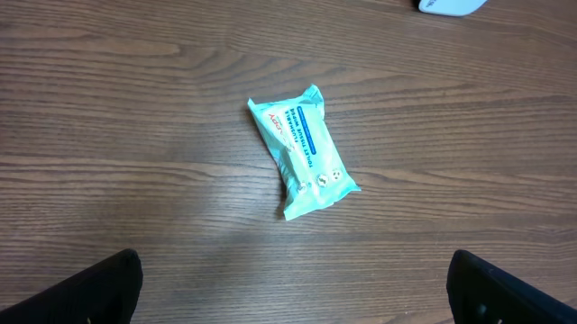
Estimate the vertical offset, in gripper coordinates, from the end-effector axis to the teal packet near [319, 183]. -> down: 71 mm
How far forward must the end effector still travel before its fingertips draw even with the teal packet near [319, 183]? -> 178 mm
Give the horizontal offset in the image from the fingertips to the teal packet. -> right: 30 mm
